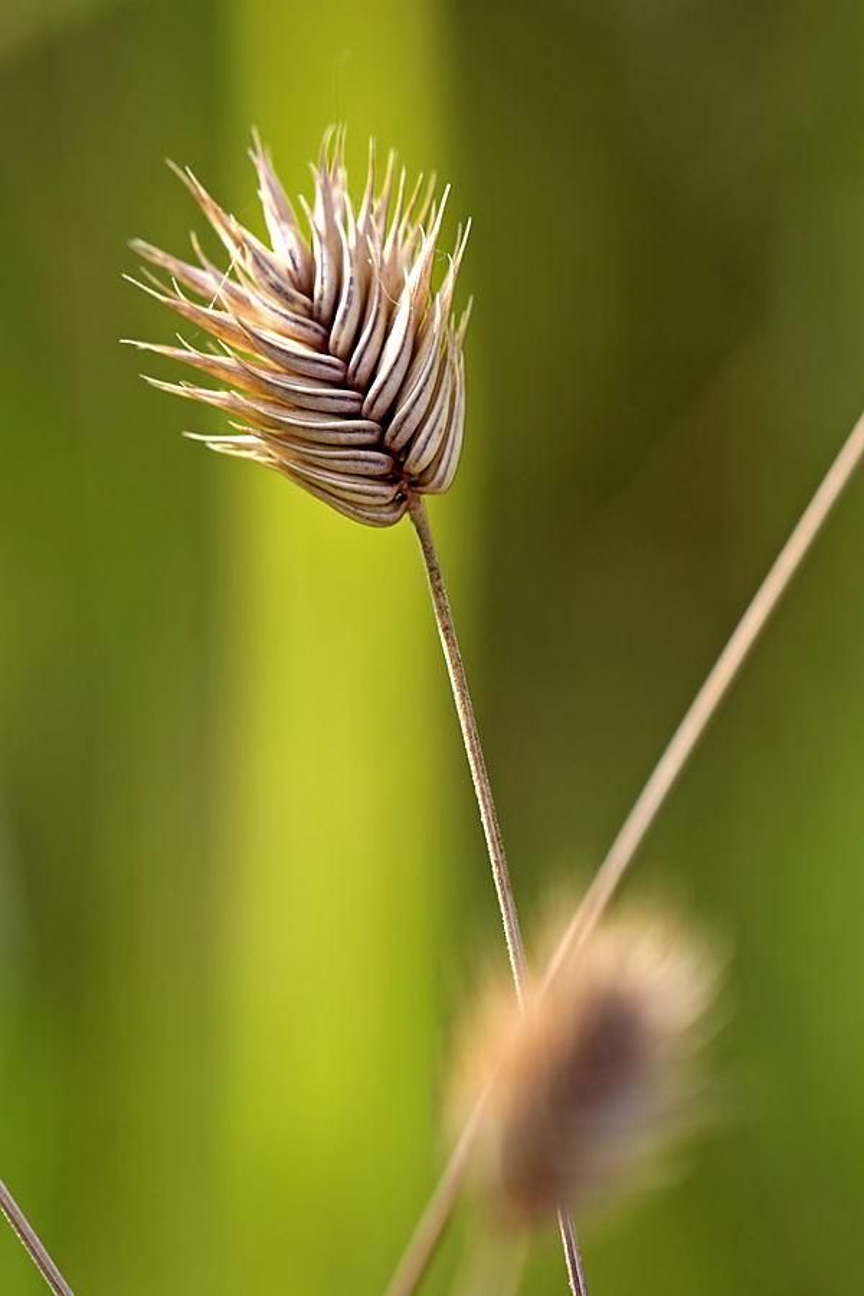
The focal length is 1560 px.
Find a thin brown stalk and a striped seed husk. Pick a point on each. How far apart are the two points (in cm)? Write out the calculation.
Thin brown stalk: pixel (473, 748), depth ≈ 5.4 cm
Striped seed husk: pixel (329, 337), depth ≈ 6.0 cm
Offset across the image ≈ 1.6 cm
Depth offset = 6.0 - 5.4 = 0.6 cm
Straight-line distance = sqrt(offset across the image^2 + depth offset^2) = sqrt(1.6^2 + 0.6^2) = 1.7 cm
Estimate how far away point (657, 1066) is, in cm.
5.1
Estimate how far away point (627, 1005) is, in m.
0.052
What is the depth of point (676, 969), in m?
0.054
